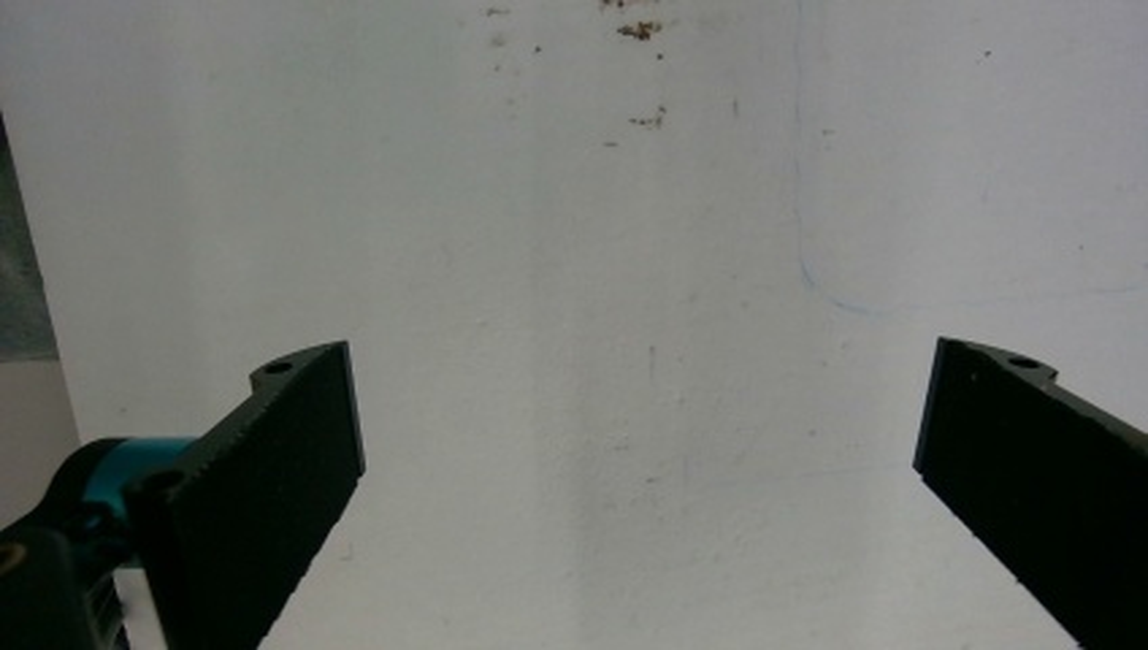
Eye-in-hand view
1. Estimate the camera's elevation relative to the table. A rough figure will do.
About 9 inches
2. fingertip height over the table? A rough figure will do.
About 5 inches
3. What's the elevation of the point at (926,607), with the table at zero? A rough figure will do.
About 0 inches
